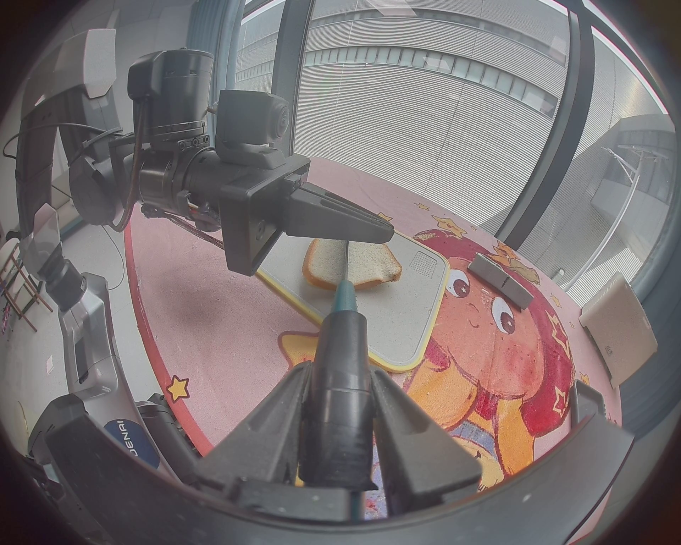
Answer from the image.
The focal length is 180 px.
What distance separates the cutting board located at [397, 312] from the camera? Approx. 0.173m
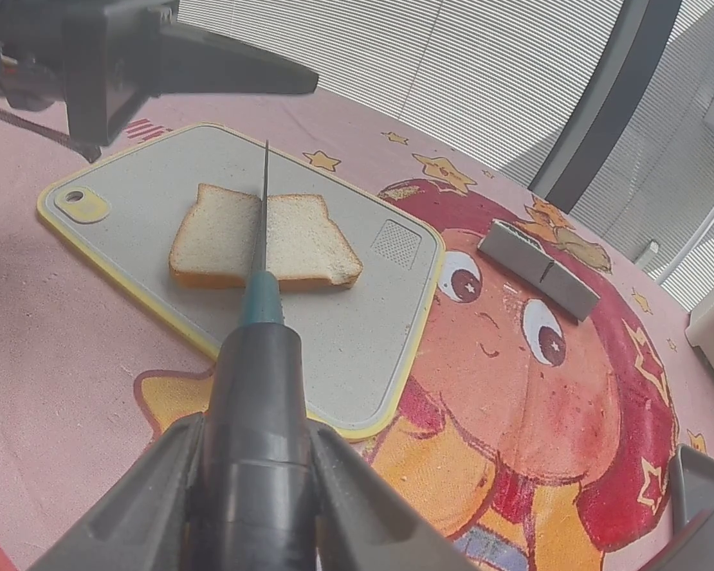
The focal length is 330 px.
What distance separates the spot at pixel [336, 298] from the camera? Approx. 0.198m
